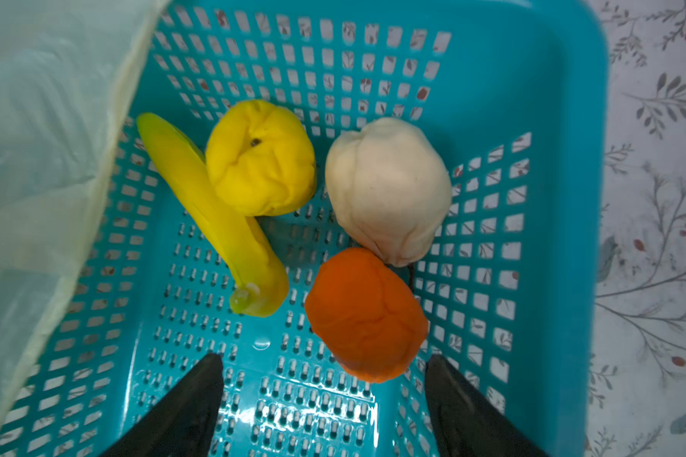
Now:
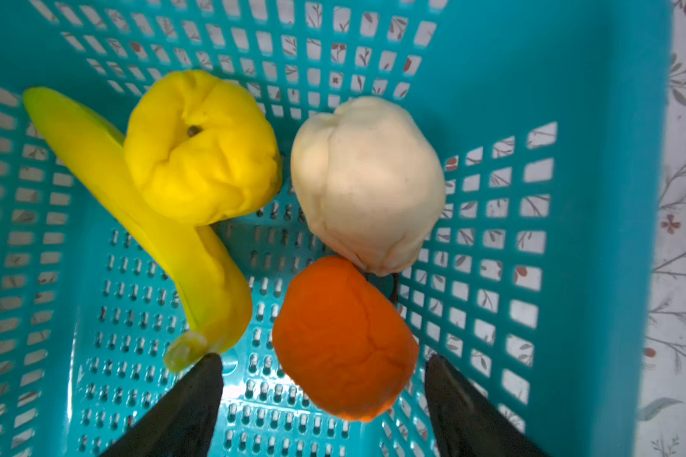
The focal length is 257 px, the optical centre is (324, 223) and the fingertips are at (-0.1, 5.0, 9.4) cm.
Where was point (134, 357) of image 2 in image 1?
[187, 328]
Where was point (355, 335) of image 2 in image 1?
[372, 299]
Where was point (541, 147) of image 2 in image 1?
[521, 151]
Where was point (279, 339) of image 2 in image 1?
[311, 304]
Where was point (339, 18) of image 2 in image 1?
[366, 60]
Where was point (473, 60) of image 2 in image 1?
[470, 88]
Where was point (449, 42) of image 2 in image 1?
[451, 76]
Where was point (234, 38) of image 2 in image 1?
[289, 76]
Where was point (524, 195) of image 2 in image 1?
[510, 188]
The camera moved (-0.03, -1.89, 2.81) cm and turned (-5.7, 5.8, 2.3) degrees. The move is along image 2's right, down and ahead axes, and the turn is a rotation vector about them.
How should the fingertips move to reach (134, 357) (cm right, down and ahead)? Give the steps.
Same point in image 1: (187, 328)
Lens distortion: small
Without the rotation = (187, 328) rotated by (5.7, -5.8, -2.3) degrees = (162, 310)
Shift in y = 310 − 357 = -47 px
Pixels from centre = 310 − 223 = 87 px
Depth = (focal length × move down − pixels from centre × move ahead) / shift = (257 × (-1.89) − 87 × 2.81) / (-47) = (-485.73 − 244.47) / (-47) = -730.2 / (-47) = 15.5 cm
Right of the camera ≈ -11.5 cm
Down from the camera ≈ 7.6 cm
From the fingertips = (right, down, depth) − fingertips = (-11.5, 7.6, 15.5) − (-0.1, 5.0, 9.4) = (-11.4, 2.6, 6.1) cm
Would the fingertips close on that exact spot? no
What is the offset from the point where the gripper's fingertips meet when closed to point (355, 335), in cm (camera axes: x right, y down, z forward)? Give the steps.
Same point in image 1: (372, 299)
Lens distortion: small
Without the rotation = (372, 299) rotated by (5.7, -5.8, -2.3) degrees = (347, 270)
Shift in y = 270 − 335 = -65 px
Pixels from centre = 270 − 223 = 47 px
Depth = (focal length × move down − pixels from centre × move ahead) / shift = (257 × (-1.89) − 47 × 2.81) / (-65) = (-485.73 − 132.07) / (-65) = -617.8 / (-65) = 9.5 cm
Right of the camera ≈ 1.1 cm
Down from the camera ≈ 3.9 cm
From the fingertips = (right, down, depth) − fingertips = (1.1, 3.9, 9.5) − (-0.1, 5.0, 9.4) = (1.2, -1.1, 0.1) cm
Would the fingertips close on that exact spot? maybe
